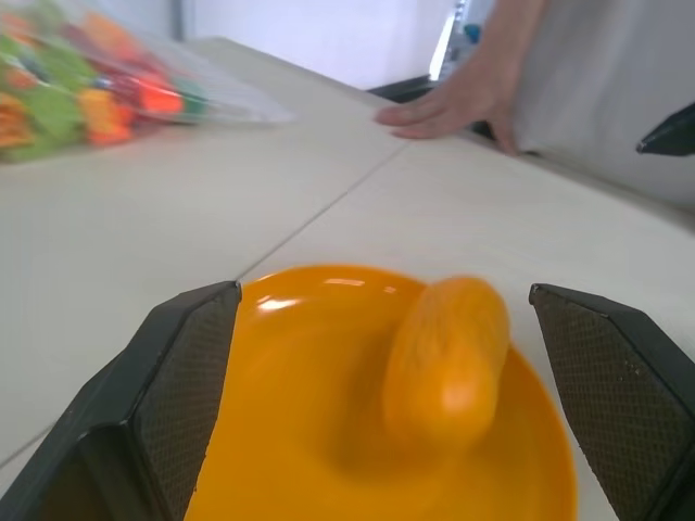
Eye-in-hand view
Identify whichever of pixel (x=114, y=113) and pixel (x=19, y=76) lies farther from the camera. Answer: Pixel (x=114, y=113).
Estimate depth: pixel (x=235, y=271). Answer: 28 cm.
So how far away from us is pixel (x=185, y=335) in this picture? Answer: 7 cm.
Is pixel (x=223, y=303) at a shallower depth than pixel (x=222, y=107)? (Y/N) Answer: Y.
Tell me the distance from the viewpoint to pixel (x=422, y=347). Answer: 19 cm.
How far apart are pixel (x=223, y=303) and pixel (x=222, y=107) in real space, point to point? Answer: 40 cm.
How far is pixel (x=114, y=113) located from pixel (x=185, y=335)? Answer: 37 cm.
